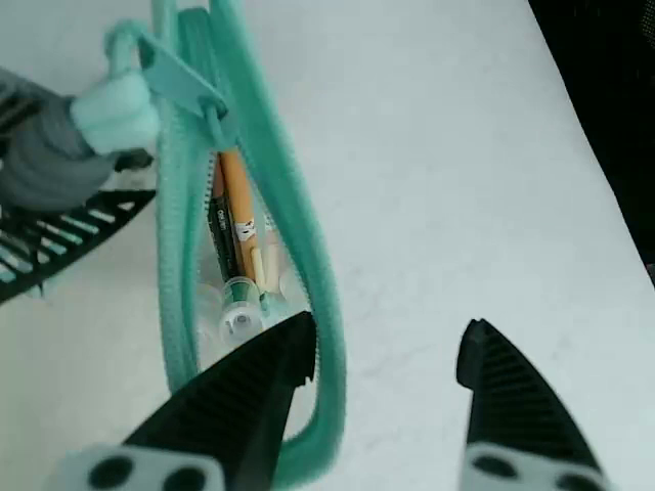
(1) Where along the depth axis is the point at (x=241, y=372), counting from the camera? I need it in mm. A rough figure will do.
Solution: 102
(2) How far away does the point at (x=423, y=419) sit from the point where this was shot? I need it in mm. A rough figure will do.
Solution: 340
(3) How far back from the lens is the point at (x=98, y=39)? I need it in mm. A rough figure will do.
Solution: 288
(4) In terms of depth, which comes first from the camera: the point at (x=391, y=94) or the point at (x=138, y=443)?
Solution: point at (x=138, y=443)
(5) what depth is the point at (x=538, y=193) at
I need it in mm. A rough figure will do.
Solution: 378
